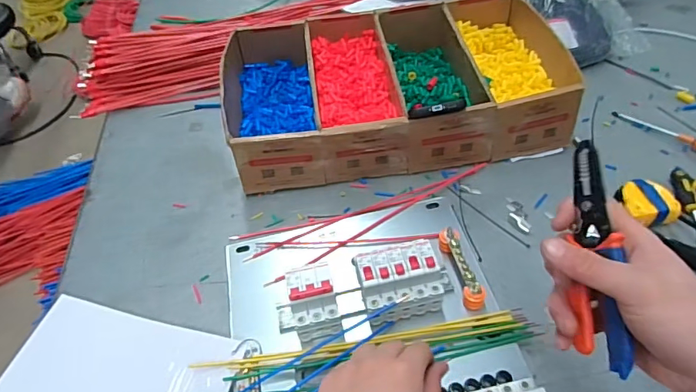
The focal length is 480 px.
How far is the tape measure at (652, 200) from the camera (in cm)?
64.1
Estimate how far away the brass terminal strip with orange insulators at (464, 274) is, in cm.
59.1
